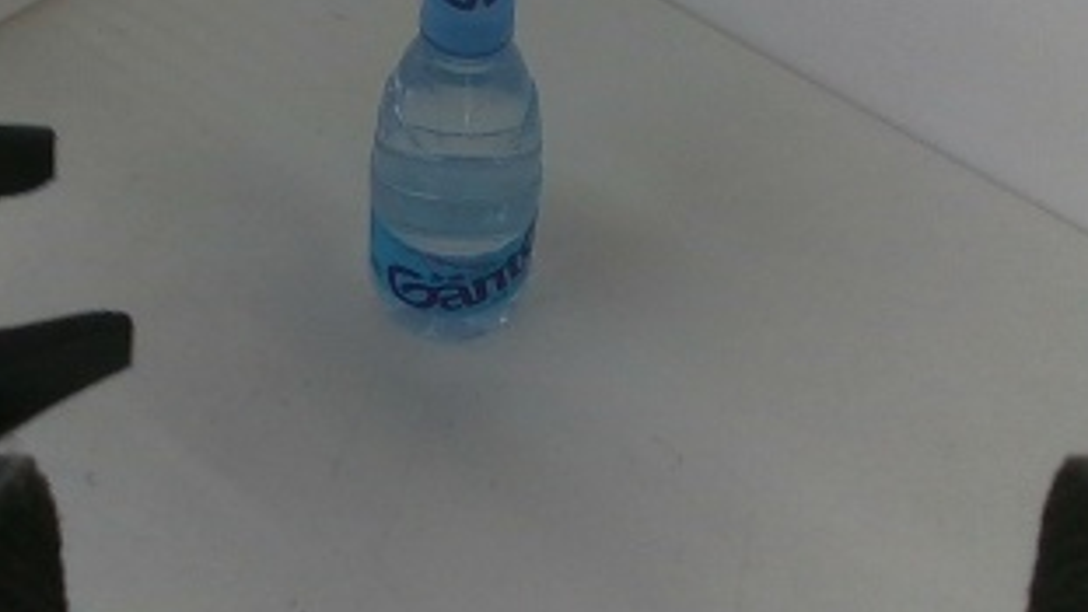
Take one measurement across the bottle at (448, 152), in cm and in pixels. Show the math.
Real span: about 6.0 cm
Endpoints: (372, 152), (540, 152)
Span in the image = 540 - 372 = 168 px
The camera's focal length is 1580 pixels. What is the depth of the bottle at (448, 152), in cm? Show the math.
Distance = focal length * real span / span in the image = 1580 * 6.0 / 168 = 56.4 cm
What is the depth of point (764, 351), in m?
0.633
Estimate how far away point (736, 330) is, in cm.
63.9
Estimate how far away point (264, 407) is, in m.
0.597
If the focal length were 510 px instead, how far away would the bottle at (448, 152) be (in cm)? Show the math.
Distance = focal length * real span / span in the image = 510 * 6.0 / 168 = 18.2 cm
